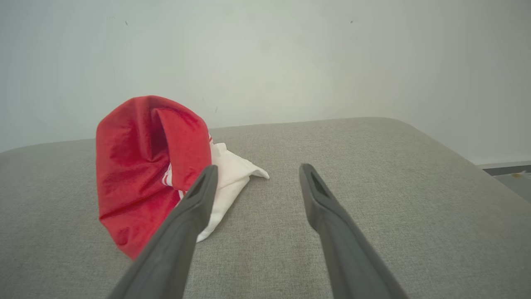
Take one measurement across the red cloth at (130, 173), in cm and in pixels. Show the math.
Actual span ≈ 13.5 cm
Edge pixels: (99, 213), (184, 106)
Span in pixels = √((184 − 99)² + (213 − 106)²) = 137 px
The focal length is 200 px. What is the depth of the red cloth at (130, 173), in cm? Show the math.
Depth = focal length × actual span / span in pixels = 200 × 13.5 / 137 = 19.7 cm
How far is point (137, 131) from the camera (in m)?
0.203
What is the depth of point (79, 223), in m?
0.233
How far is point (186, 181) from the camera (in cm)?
19.5
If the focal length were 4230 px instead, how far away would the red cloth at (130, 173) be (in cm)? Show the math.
Depth = focal length × actual span / span in pixels = 4230 × 13.5 / 137 = 416.8 cm
